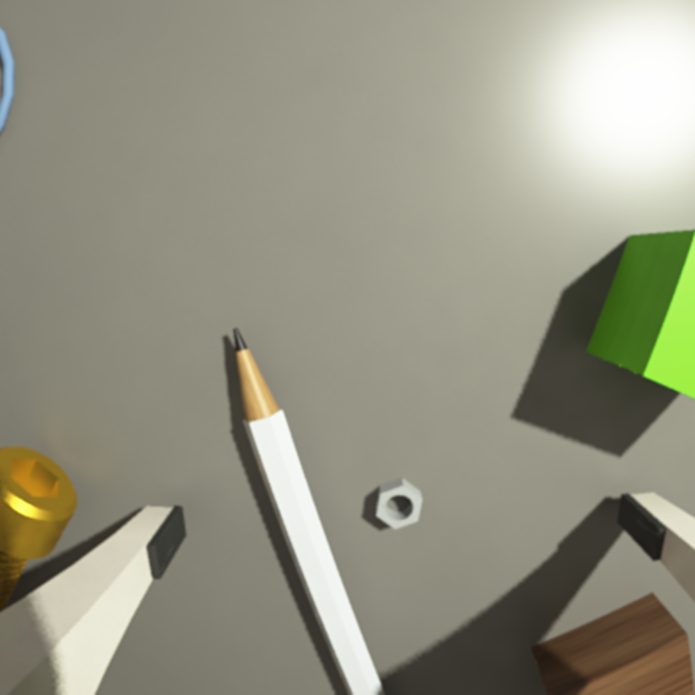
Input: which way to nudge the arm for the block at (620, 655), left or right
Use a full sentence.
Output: The block at (620, 655) is positioned to the gripper's right.
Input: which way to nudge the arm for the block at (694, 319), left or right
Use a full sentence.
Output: The block at (694, 319) is positioned to the gripper's right.
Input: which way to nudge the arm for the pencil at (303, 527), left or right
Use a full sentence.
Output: The pencil at (303, 527) is positioned to the gripper's left.
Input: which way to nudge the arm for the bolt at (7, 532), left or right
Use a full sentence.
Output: The bolt at (7, 532) is positioned to the gripper's left.
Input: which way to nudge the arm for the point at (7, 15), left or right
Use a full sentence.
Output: The point at (7, 15) is positioned to the gripper's left.
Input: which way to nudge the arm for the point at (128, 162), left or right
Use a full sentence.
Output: The point at (128, 162) is positioned to the gripper's left.
